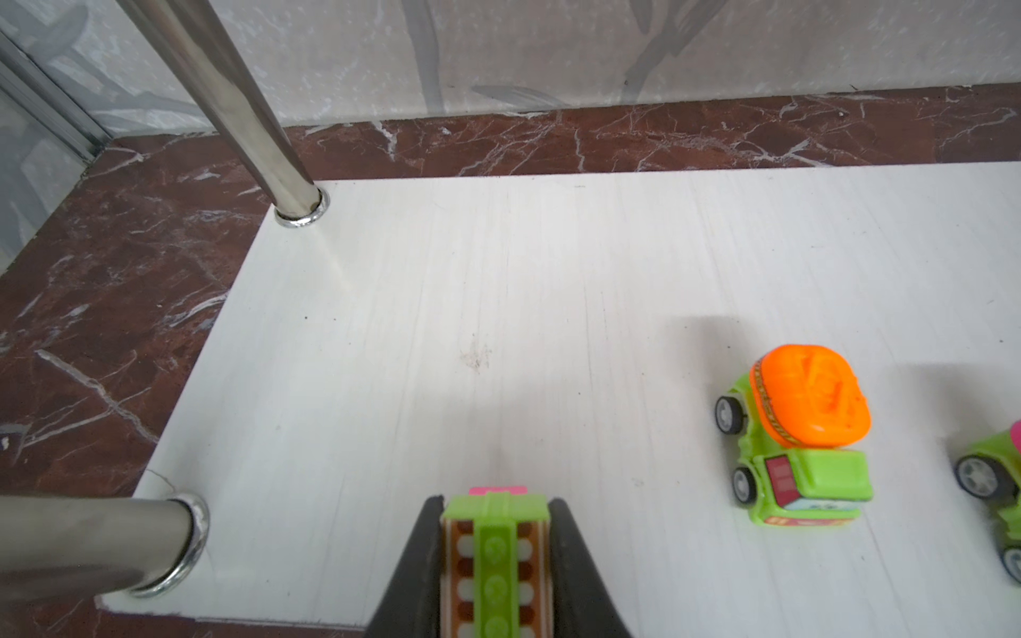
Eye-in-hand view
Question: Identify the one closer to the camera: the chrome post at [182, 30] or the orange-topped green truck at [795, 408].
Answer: Of the chrome post at [182, 30] and the orange-topped green truck at [795, 408], the lower depth value goes to the orange-topped green truck.

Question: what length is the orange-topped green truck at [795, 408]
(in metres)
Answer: At its longest, the orange-topped green truck at [795, 408] measures roughly 0.055 m.

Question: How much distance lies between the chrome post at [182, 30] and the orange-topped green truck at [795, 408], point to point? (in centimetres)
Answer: A straight line from the chrome post at [182, 30] to the orange-topped green truck at [795, 408] would be 25.6 cm long.

